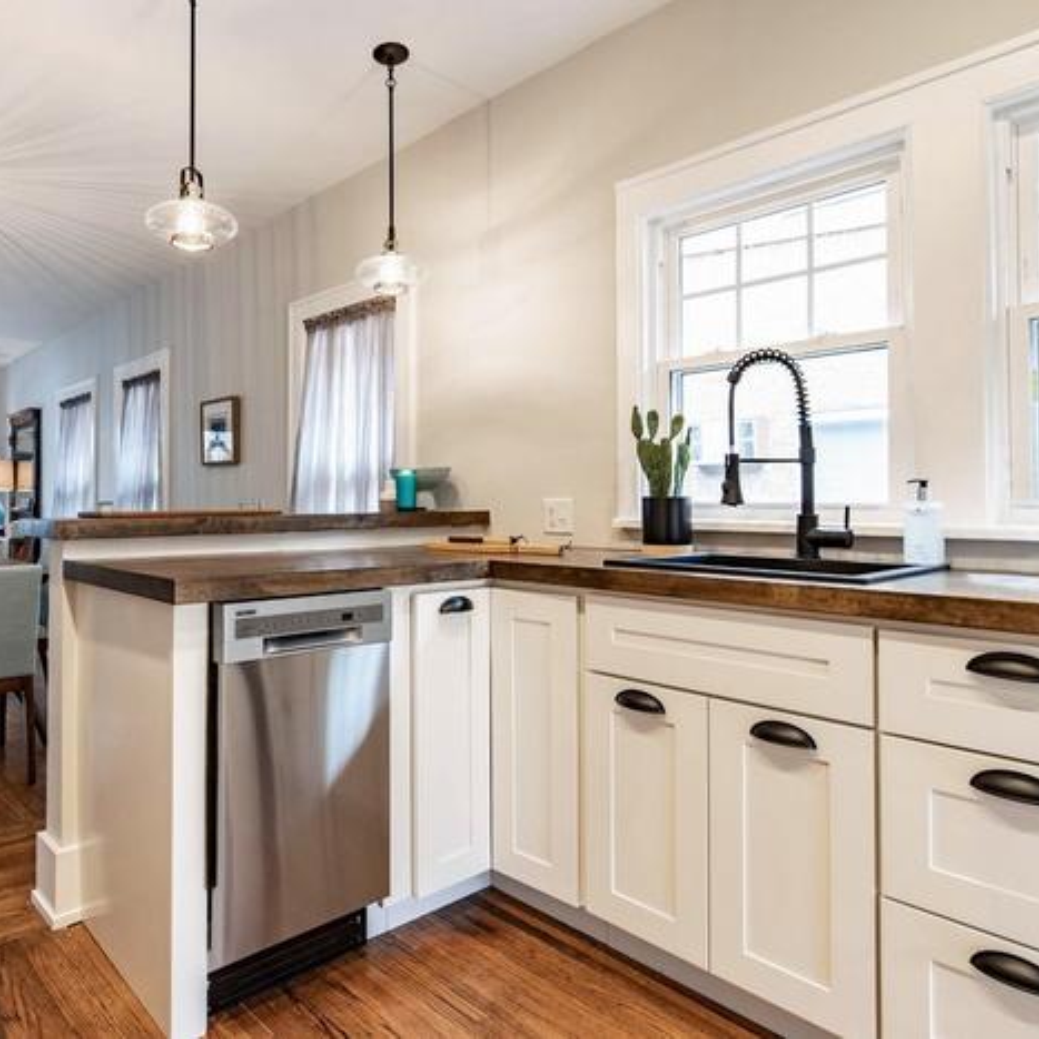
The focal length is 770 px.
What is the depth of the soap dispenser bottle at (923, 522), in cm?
176.7
